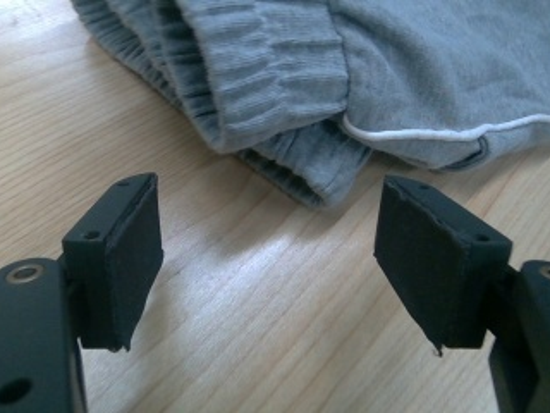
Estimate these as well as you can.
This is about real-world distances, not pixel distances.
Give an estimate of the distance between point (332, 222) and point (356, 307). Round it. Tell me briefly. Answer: That's roughly 3 centimeters.
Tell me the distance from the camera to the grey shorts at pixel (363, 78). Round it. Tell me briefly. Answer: 12 centimeters, roughly.
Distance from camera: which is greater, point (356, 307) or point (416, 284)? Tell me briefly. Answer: Point (356, 307), I'd say.
